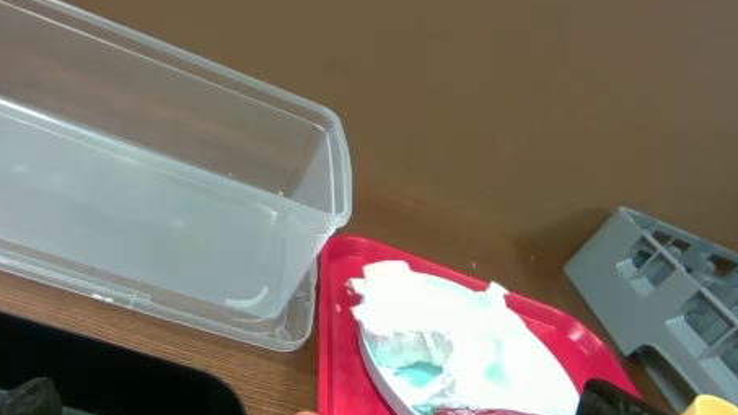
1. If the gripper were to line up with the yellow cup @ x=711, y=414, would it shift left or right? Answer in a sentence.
Compared with the jaws, the yellow cup is off to the right.
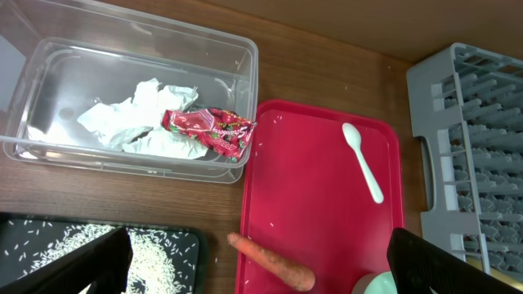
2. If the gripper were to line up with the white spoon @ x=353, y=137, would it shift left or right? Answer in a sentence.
Compared with the jaws, the white spoon is off to the right.
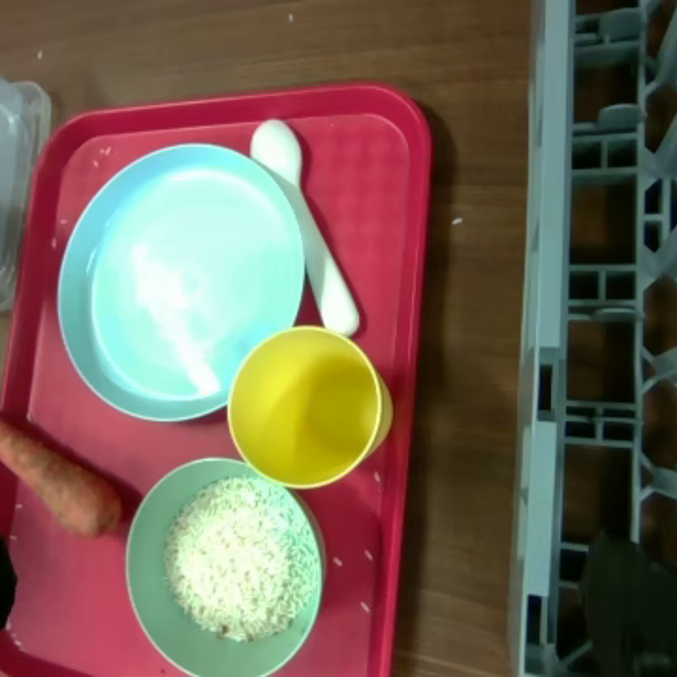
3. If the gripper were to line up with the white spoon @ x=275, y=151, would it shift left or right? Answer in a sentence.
Compared with the jaws, the white spoon is off to the left.
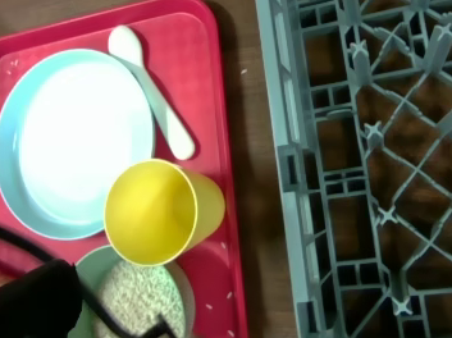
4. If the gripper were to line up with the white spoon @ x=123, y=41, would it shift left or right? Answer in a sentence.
Compared with the jaws, the white spoon is off to the left.
